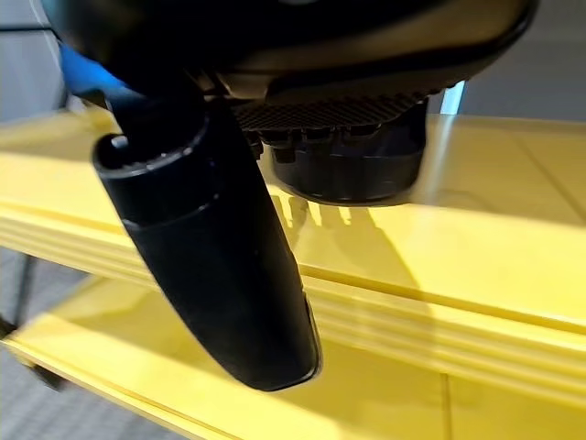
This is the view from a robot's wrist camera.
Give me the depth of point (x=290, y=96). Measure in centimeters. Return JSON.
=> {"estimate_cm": 6.0}
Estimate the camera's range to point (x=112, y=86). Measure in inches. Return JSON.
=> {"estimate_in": 2.1}
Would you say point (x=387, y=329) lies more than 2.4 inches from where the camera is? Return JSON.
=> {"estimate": true}
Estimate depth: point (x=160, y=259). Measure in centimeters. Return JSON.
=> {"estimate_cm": 6.5}
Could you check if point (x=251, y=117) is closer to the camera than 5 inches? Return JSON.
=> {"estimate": true}
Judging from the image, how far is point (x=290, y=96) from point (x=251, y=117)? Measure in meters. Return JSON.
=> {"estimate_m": 0.019}
